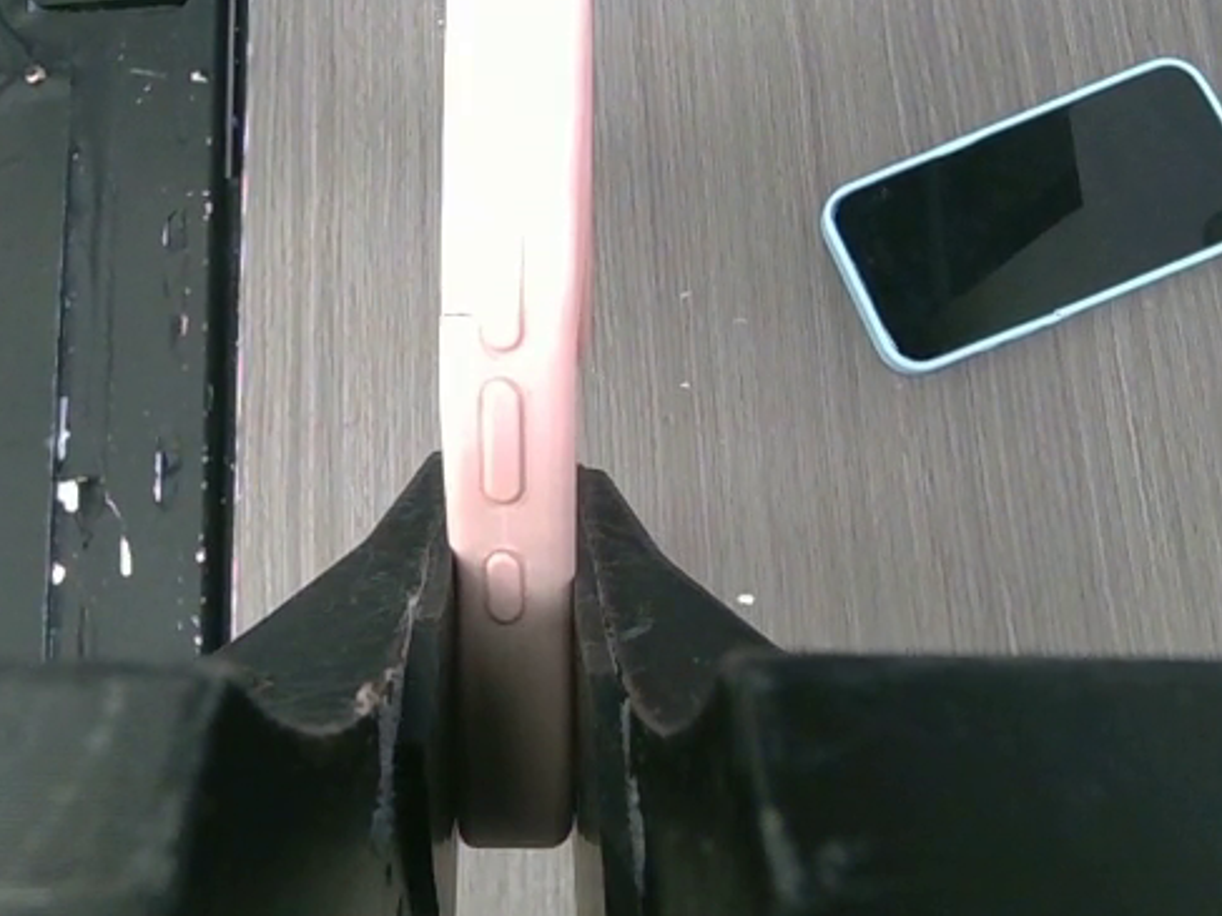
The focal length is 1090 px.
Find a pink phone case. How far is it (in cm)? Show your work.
Location: (515, 136)
Edge pixels: (444, 297), (587, 301)
Size in the image = √((587 - 444)² + (301 - 297)²) = 143 px
Physical size ≈ 1.3 cm
Distance from the camera = focal length × physical size / size in the image = 1090 × 1.3 / 143 = 9.9 cm
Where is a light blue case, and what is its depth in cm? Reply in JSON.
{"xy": [841, 257], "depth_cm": 40.1}
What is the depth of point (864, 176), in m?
0.41
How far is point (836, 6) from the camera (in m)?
0.43
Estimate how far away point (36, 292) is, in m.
0.43
